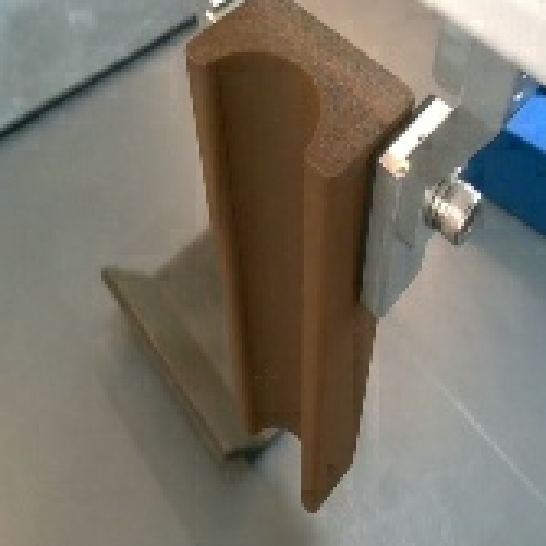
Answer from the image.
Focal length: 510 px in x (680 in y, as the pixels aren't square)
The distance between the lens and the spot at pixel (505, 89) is 9 centimetres.
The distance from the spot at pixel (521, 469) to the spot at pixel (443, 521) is 5 centimetres.
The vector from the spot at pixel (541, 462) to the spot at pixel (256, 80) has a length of 25 centimetres.
